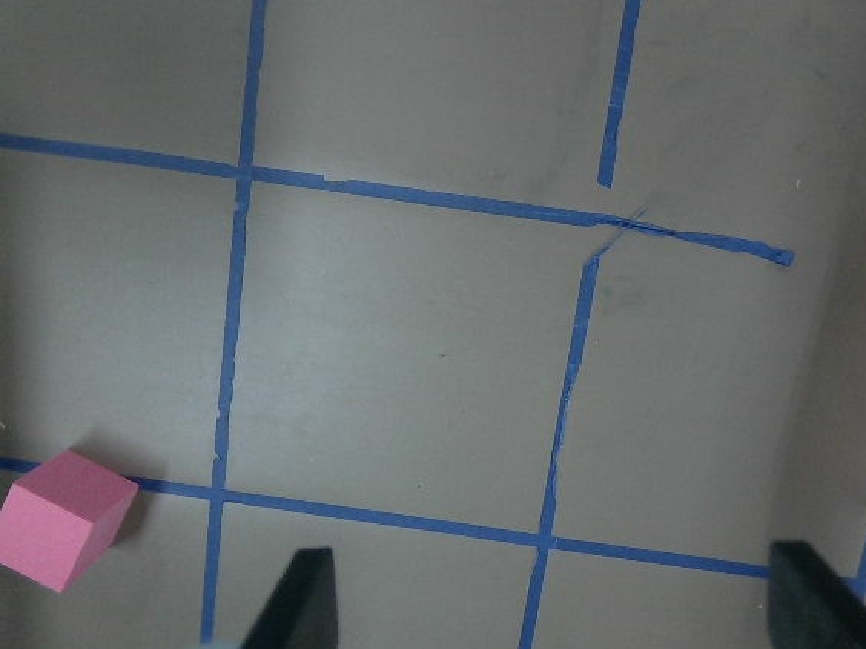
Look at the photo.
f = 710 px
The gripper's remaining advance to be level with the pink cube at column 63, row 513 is 28.7cm.
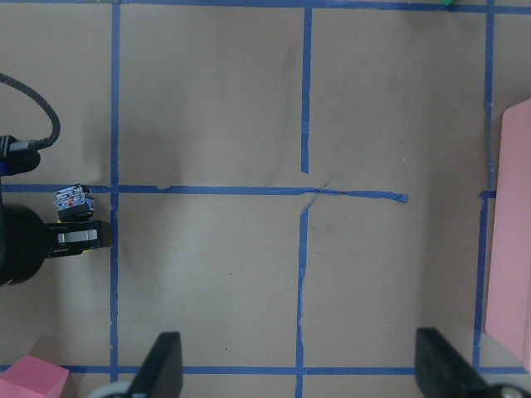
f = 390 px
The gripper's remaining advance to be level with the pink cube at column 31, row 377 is 27.8cm.
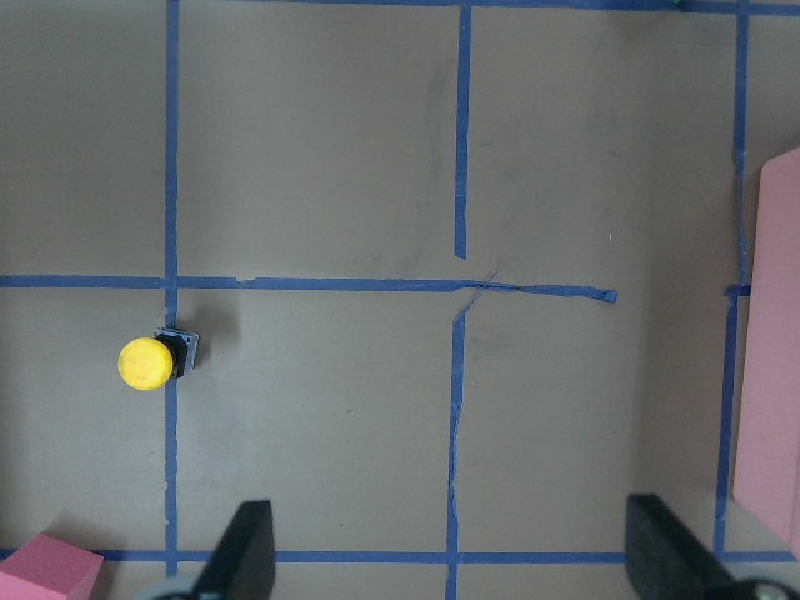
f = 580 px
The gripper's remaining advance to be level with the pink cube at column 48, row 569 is 27.7cm.
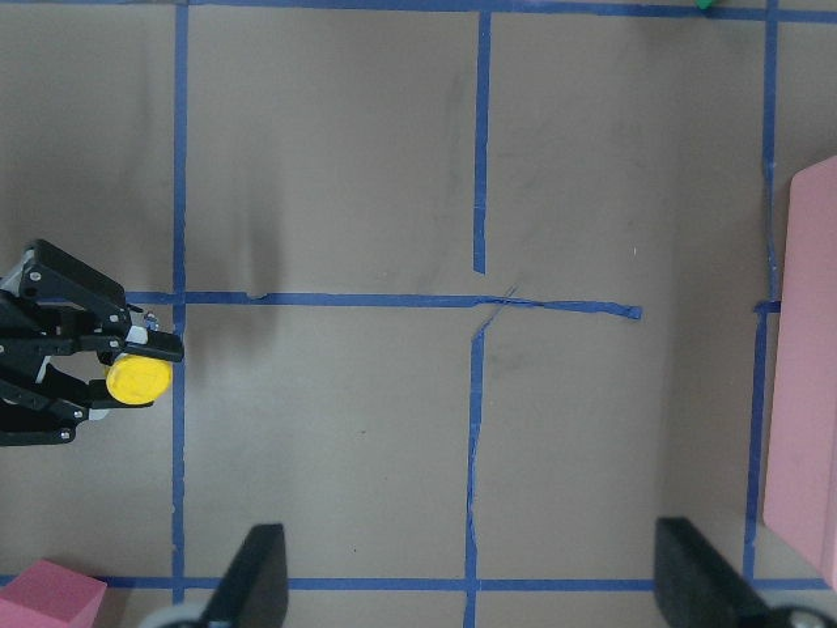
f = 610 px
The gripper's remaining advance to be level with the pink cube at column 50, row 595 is 27.7cm.
